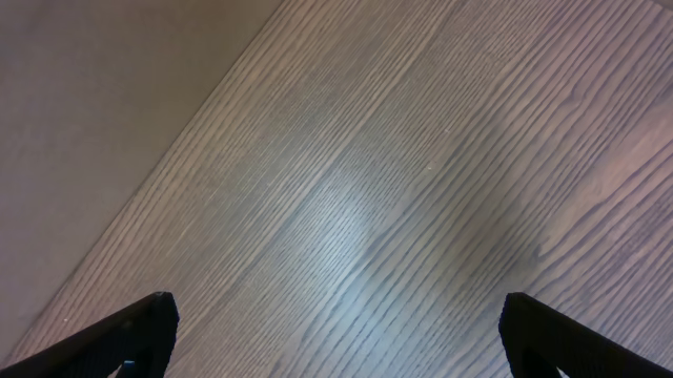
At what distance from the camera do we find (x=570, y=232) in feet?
1.008

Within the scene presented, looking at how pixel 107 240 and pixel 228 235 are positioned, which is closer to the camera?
pixel 228 235

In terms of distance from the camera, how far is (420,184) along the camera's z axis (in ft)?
1.110

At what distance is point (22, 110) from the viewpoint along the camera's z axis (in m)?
0.254

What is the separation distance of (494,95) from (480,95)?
0.045 ft

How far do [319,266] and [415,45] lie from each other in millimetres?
250

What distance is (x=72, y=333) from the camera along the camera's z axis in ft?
1.309

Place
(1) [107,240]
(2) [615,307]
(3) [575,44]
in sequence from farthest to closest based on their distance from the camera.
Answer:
(1) [107,240], (3) [575,44], (2) [615,307]

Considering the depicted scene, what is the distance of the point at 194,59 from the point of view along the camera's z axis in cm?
35.2

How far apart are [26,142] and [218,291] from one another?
21.5 centimetres

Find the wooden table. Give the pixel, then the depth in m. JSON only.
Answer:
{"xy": [369, 189], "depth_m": 0.348}

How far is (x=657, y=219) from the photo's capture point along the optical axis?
0.295 m

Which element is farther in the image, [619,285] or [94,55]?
[619,285]

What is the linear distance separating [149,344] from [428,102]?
0.324m

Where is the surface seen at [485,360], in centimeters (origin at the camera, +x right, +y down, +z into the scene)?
(13.9, 15.8, 30.9)

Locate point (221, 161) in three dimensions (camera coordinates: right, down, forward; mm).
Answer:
(-126, -30, 384)

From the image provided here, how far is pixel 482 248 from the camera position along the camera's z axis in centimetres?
32.0

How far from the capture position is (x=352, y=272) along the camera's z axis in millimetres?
341
